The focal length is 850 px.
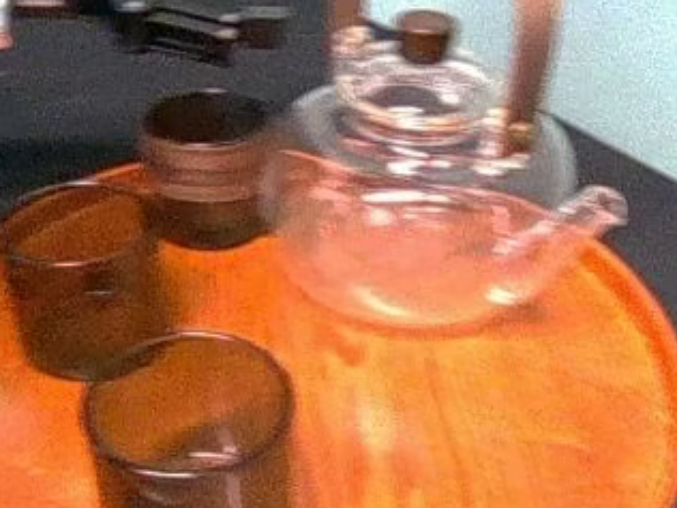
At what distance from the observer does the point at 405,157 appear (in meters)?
0.352

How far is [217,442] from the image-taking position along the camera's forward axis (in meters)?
0.309

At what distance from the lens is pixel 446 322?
36.5 centimetres

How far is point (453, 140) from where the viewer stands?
0.350 m

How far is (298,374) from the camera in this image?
352 millimetres

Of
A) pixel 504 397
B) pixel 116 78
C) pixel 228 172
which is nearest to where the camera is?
pixel 504 397

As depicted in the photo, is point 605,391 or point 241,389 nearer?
point 241,389

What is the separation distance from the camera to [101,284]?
0.322 m

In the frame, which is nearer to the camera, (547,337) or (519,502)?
(519,502)

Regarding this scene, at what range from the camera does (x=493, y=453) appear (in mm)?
317

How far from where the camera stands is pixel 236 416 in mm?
296

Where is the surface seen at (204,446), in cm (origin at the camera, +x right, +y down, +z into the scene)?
(-5.0, 7.3, 31.1)

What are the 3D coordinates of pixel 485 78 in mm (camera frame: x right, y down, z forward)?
(61, -73, 366)

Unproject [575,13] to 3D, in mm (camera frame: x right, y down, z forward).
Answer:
(152, -153, 569)

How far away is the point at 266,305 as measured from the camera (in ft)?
1.289

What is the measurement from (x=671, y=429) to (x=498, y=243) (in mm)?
99

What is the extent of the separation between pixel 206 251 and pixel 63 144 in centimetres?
16.5

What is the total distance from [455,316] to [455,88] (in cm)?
9.4

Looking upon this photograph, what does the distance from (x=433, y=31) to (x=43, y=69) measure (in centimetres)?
38.4

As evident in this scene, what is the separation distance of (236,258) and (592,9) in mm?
292

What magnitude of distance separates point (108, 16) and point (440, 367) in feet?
0.718

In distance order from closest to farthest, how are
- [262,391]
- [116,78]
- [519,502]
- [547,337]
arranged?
[262,391] → [519,502] → [547,337] → [116,78]

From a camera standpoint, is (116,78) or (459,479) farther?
(116,78)
